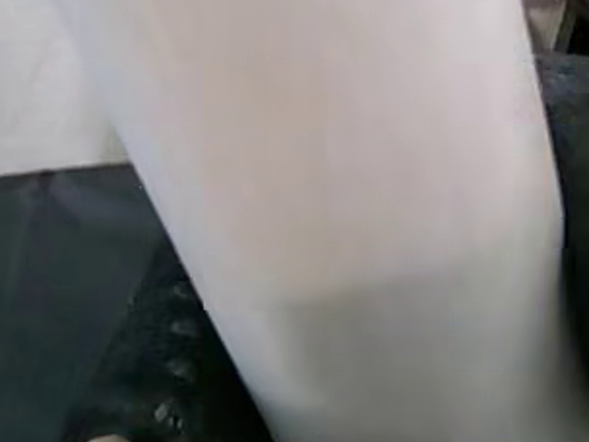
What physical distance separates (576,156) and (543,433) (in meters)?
0.025

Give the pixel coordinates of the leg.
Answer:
(307, 80)

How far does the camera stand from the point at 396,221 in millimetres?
55

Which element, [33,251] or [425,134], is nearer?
[425,134]

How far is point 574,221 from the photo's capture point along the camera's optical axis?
0.065 meters

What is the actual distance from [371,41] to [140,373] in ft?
0.106

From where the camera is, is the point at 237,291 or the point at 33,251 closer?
the point at 237,291

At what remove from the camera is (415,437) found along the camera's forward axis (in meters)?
0.066

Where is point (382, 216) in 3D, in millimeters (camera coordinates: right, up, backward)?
(6, 0, -55)

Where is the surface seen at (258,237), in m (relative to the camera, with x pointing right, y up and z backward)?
(-0.002, -0.001, -0.057)

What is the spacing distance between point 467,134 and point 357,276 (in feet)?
0.042

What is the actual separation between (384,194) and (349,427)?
2.2 centimetres

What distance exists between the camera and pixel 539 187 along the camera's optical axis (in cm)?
6.0

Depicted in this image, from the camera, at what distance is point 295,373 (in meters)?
0.063

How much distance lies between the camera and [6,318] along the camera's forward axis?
0.937ft

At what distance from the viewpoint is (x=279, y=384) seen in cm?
6.4

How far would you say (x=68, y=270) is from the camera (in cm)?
30.4
